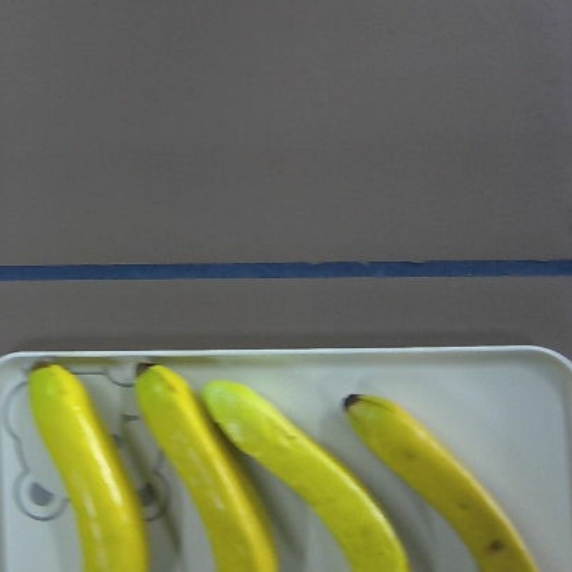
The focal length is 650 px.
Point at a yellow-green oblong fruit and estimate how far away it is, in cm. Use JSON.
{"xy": [73, 431], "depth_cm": 39.3}
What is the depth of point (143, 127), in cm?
43.3
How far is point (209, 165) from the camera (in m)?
0.43
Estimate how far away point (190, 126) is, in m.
0.43
